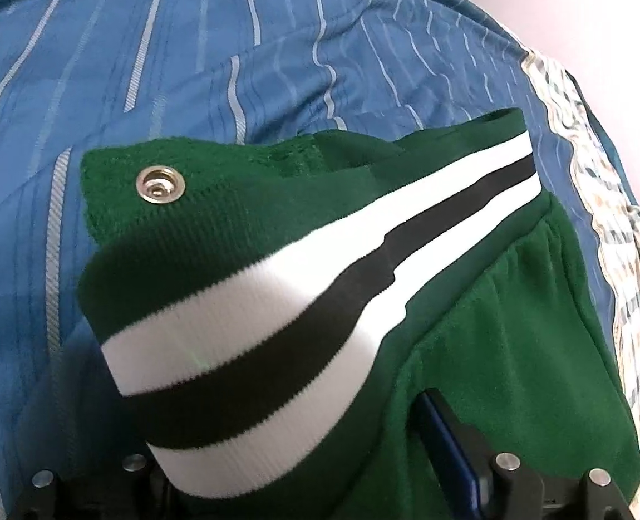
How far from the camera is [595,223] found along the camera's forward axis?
0.388 meters

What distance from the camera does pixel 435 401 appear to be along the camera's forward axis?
99 millimetres

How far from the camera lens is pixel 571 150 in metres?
0.427

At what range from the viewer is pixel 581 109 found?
608mm

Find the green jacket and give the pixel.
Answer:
(512, 370)

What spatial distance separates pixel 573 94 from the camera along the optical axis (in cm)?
61.6

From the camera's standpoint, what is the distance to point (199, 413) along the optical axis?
0.192ft

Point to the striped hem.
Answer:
(318, 292)

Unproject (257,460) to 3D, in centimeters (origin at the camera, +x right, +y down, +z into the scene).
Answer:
(-1.4, 4.3, 6.3)

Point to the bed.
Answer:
(151, 36)

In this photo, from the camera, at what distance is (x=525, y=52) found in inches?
18.26

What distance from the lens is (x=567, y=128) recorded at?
454 millimetres

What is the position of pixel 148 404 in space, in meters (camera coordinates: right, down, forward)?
(-0.035, 0.028, 0.057)
